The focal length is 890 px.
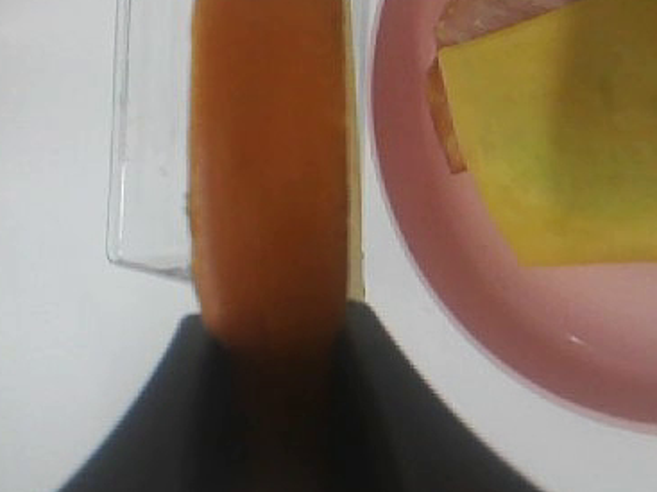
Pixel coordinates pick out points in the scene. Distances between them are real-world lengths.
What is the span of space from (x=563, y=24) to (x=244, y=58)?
20.3cm

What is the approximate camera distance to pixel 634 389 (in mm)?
287

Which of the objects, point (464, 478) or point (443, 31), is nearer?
point (464, 478)

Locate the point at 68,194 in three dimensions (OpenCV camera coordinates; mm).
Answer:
(-184, -36, 623)

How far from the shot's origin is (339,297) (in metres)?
0.10

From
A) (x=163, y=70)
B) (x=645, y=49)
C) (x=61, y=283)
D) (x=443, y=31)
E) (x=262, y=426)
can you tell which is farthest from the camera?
(x=61, y=283)

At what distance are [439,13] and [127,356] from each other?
0.32 m

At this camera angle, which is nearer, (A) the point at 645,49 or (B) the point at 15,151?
(A) the point at 645,49

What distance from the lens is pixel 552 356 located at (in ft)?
1.01

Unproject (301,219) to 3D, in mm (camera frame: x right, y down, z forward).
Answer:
(-3, -3, 99)

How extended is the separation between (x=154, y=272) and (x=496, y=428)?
0.24 meters

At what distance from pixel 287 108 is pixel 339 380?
0.03 meters

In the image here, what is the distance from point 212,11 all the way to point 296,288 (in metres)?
0.03

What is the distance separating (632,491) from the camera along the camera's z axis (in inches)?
12.24

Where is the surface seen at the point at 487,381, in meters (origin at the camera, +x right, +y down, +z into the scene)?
(0.060, 0.050, 0.353)

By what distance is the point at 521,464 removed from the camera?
0.34 m

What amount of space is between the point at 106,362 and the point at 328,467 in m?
0.50

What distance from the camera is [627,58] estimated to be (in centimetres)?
26.2

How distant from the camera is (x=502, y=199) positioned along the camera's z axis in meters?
0.30

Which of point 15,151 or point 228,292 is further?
point 15,151

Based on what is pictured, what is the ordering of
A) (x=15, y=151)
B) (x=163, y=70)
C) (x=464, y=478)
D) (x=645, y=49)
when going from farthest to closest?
(x=15, y=151) → (x=163, y=70) → (x=645, y=49) → (x=464, y=478)

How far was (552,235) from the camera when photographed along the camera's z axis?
294mm

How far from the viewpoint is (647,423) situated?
27.3cm
